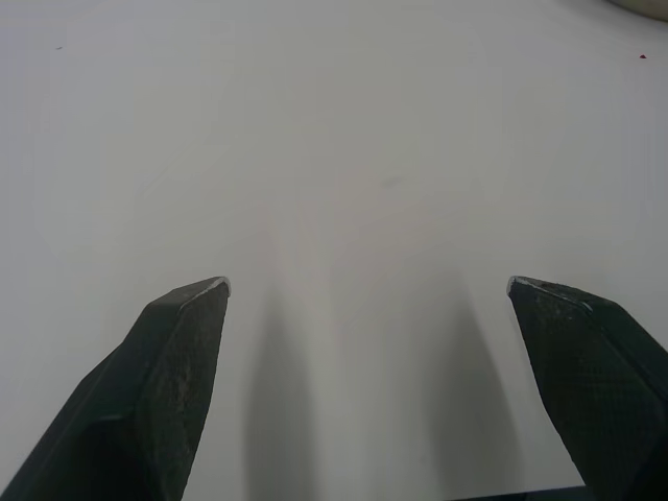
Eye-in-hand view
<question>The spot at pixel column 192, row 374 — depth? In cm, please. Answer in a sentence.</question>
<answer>Its depth is about 7.4 cm.</answer>
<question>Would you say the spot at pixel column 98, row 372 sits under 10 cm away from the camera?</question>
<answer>Yes.</answer>
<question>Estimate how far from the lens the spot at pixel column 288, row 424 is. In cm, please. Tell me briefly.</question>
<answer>11.8 cm.</answer>
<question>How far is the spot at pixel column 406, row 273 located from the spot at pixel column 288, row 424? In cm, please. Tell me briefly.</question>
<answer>Estimated: 5.9 cm.</answer>
